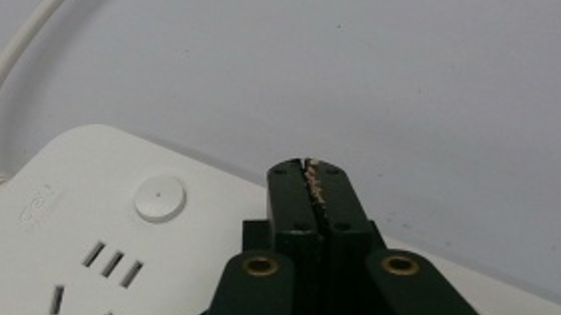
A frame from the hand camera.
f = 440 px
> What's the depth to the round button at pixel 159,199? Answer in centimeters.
11.8 cm
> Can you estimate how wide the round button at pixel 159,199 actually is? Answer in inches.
0.5 in
